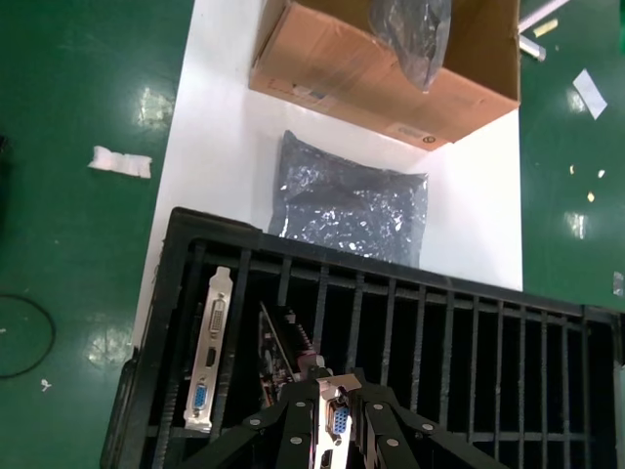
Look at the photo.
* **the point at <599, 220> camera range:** 200.8 centimeters
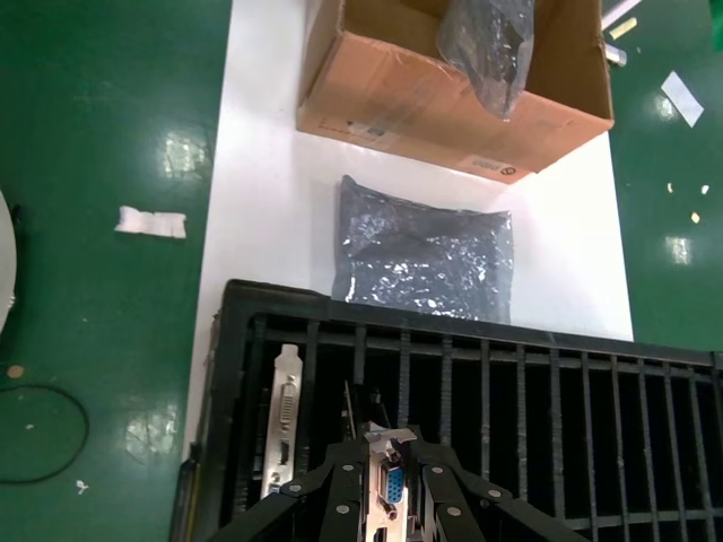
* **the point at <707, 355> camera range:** 45.6 centimeters
